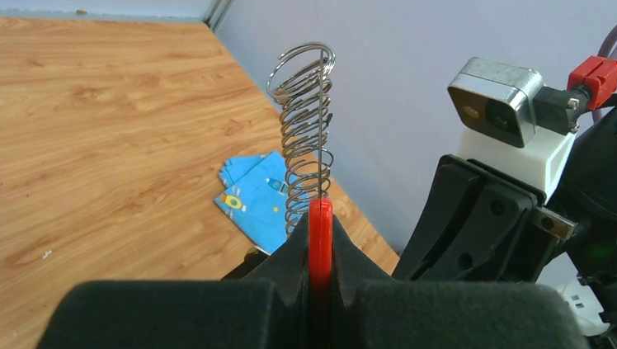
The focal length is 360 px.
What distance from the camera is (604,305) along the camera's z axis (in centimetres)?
42.0

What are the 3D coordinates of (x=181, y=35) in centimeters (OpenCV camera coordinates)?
(-26.8, -29.5, 76.2)

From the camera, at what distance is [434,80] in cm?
68.4

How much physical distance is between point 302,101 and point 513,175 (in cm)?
13.1

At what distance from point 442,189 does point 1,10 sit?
2.236 feet

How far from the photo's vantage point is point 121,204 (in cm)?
47.1

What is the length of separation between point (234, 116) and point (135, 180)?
0.26 m

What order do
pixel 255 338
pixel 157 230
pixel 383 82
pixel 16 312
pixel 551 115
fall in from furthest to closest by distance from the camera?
pixel 383 82 → pixel 157 230 → pixel 16 312 → pixel 551 115 → pixel 255 338

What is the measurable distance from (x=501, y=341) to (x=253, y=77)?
91.2 centimetres

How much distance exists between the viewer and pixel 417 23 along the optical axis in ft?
2.19

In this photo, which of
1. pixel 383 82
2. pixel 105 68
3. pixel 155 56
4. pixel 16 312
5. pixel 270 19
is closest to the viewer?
pixel 16 312

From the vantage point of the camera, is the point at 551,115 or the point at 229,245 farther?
the point at 229,245

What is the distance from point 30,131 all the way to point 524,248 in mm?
543

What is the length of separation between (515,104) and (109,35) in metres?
0.68

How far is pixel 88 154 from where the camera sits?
0.48 metres

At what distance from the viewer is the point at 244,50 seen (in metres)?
0.88

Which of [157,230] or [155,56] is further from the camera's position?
[155,56]

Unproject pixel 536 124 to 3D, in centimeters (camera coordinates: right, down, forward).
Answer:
(11.9, -2.6, 18.0)

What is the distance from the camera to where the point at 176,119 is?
0.61 meters

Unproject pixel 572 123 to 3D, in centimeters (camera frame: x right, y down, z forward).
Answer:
(12.8, -2.5, 16.5)

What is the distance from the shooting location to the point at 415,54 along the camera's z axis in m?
0.69

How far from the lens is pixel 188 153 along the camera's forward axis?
0.59m

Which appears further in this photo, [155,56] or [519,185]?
[155,56]
